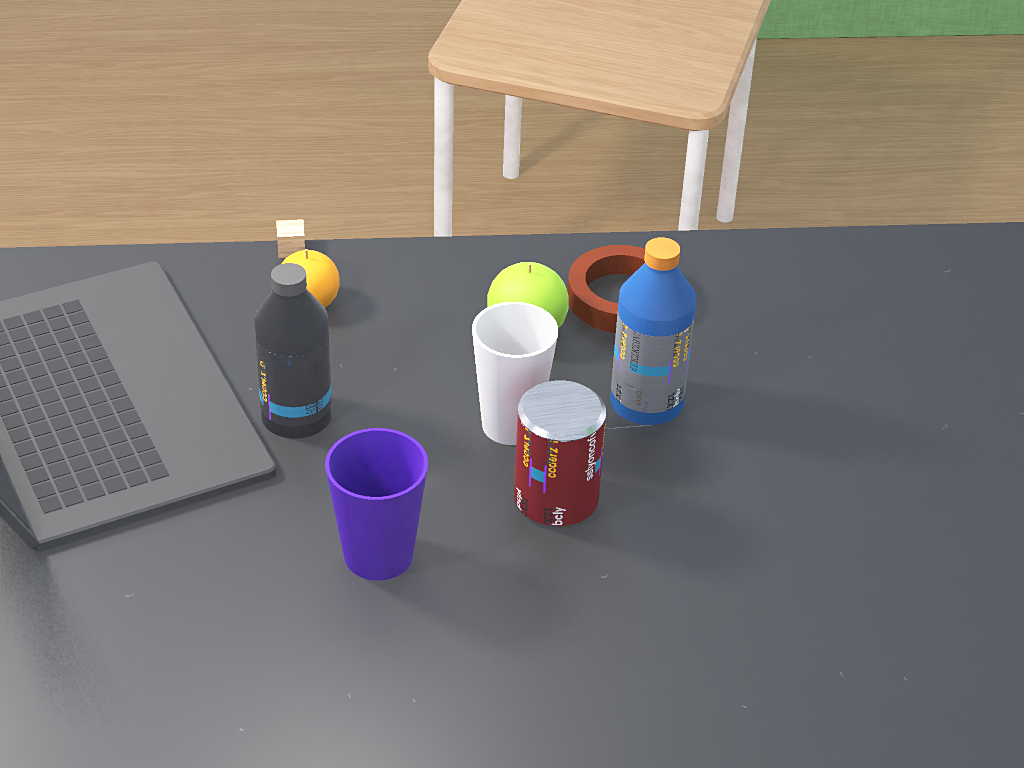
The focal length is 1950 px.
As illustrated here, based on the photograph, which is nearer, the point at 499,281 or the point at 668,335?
the point at 668,335

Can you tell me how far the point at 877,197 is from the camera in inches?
132.92

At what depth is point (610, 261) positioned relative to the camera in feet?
6.327

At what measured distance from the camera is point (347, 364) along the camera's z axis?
1.827 m

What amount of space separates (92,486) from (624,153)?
192.3cm

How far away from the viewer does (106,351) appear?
5.945ft

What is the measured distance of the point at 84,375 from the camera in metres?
1.785

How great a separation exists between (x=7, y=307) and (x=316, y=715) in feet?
1.884

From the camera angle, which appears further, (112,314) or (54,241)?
(54,241)

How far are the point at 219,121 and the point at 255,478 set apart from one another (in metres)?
1.893

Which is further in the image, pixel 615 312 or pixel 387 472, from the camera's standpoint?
pixel 615 312

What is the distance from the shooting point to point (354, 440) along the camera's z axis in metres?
1.603

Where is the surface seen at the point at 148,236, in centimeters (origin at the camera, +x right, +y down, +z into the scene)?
(-60.2, -24.4, 323.1)

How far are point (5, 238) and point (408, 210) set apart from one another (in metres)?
0.668

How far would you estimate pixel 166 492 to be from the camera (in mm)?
1678

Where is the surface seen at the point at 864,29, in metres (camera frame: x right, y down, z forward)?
(0.677, -0.681, 3.749)

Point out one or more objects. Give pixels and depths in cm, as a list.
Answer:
- can (559, 453): 161.5 cm

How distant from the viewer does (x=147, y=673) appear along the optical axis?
1.544m
